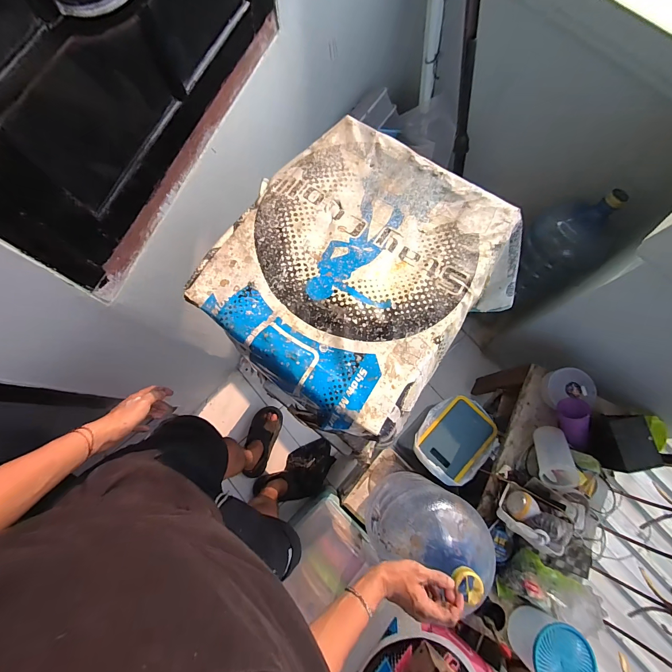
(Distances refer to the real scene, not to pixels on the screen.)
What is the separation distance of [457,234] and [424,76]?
1021 millimetres

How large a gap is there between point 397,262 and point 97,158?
733mm

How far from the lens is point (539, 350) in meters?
1.220

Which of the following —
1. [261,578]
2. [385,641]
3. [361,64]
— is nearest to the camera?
[261,578]

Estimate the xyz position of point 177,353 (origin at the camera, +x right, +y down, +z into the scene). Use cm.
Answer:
(-51.4, 5.7, 105.0)

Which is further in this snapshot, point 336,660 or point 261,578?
point 336,660

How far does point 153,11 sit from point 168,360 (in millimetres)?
823

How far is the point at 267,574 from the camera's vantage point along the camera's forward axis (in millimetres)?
318

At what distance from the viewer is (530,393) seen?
101.7 cm

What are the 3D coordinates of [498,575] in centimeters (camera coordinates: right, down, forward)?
(43.0, 63.1, 85.6)

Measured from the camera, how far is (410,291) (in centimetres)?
48.2

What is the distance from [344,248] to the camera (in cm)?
50.5

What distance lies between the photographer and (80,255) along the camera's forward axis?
0.538 m

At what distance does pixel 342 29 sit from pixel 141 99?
0.680 metres

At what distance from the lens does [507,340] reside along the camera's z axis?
1349 millimetres

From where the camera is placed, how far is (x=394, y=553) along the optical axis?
0.699 meters

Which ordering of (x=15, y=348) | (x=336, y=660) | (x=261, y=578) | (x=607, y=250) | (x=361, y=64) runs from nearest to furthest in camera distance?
(x=261, y=578) < (x=336, y=660) < (x=15, y=348) < (x=607, y=250) < (x=361, y=64)

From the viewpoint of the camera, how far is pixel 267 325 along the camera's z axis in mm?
462

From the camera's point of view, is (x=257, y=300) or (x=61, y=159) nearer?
(x=257, y=300)

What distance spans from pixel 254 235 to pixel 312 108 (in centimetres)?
90.4

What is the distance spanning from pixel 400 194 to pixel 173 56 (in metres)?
0.476

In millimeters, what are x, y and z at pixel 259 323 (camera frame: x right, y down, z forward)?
(-109, -18, 464)

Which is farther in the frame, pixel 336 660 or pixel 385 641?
pixel 385 641
